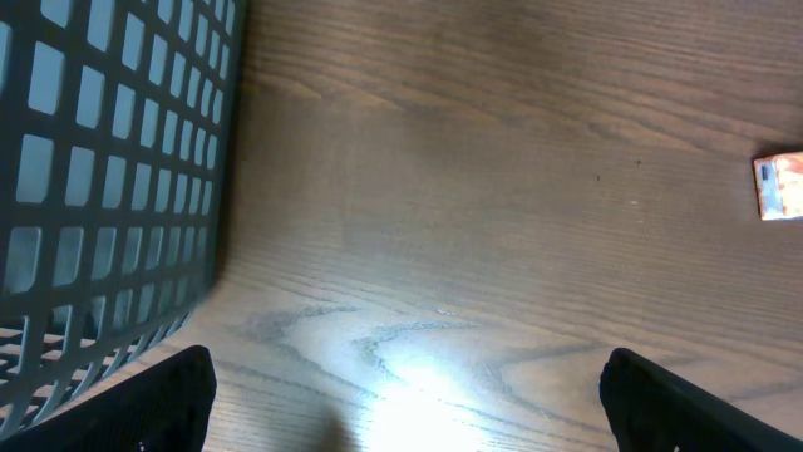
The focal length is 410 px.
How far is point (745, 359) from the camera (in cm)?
35.3
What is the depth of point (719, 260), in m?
0.355
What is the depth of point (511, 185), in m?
0.364
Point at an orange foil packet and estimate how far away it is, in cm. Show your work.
Pixel: (779, 170)
Opposite edges: (778, 156), (781, 218)
Size in the image = sqrt((781 - 778)**2 + (218 - 156)**2) = 62 px
True size ~ 5.3 cm
Distance = focal length * true size / size in the image = 410 * 5.3 / 62 = 35.0 cm
